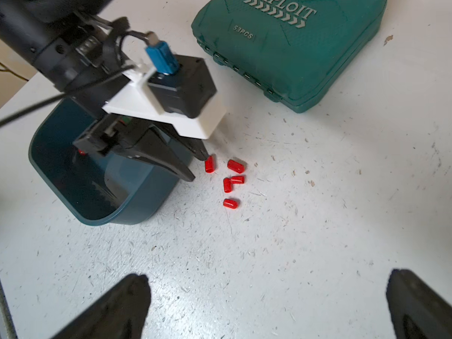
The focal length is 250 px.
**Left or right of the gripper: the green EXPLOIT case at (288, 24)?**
right

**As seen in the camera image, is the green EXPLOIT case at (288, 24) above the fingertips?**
yes

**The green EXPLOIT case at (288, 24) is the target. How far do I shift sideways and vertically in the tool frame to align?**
3.2 cm to the right, 7.5 cm up

